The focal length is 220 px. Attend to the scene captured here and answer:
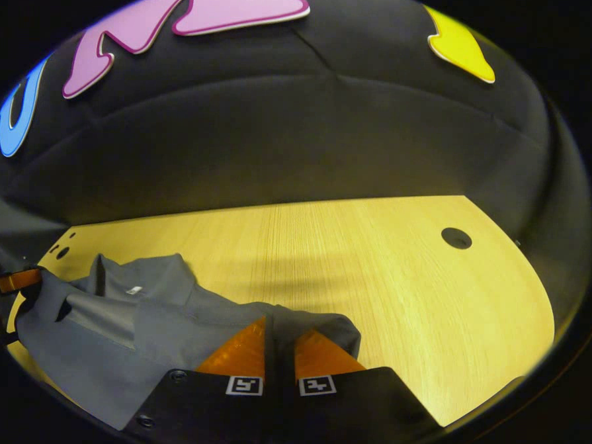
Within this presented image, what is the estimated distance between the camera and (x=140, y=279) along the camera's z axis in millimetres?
225

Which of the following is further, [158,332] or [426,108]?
[426,108]

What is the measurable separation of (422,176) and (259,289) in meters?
0.34

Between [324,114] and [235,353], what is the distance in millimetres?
285

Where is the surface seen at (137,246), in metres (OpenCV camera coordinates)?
(-0.285, 0.049, 0.303)

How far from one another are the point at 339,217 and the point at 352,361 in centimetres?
26.8

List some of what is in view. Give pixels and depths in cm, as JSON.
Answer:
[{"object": "black cloth wall", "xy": [273, 143], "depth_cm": 26.9}, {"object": "garment", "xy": [139, 328], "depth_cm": 13.3}]

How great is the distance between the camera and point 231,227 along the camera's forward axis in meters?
0.33

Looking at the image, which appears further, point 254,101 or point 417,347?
point 254,101

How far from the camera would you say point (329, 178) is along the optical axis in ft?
1.07

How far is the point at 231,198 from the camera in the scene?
348 mm

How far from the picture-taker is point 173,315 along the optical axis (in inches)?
6.14

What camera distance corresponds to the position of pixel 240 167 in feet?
0.98

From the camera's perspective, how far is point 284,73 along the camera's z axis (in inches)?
7.43

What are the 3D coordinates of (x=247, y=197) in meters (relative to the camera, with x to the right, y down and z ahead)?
(-0.082, -0.047, 0.350)

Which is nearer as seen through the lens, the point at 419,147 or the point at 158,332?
the point at 158,332

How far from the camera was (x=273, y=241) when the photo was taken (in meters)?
0.30

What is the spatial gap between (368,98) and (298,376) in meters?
0.31
